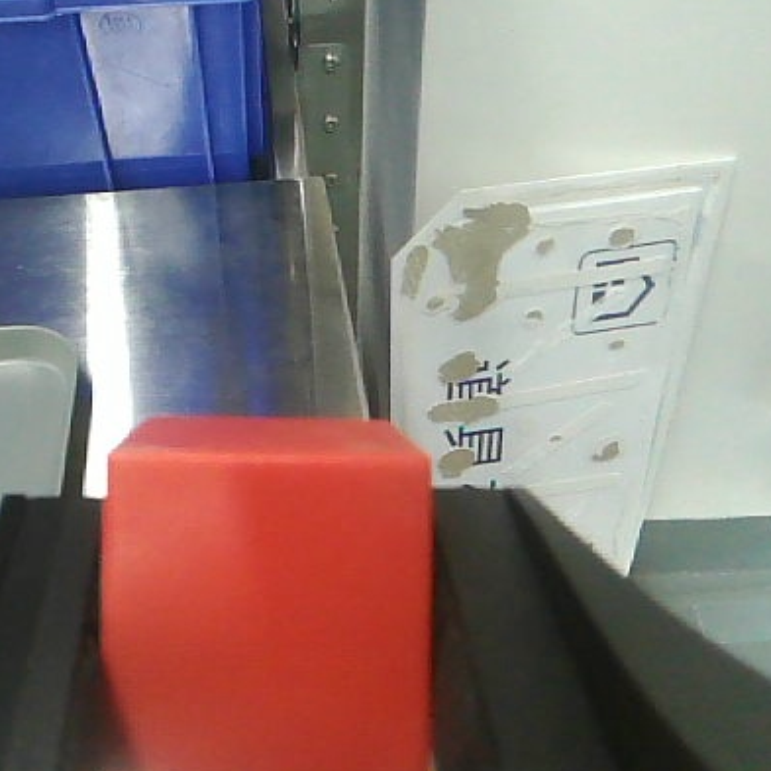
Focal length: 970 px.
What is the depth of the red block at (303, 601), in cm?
9.7
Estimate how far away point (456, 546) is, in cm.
9.9
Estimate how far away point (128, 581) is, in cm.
9.5
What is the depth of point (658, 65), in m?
0.78
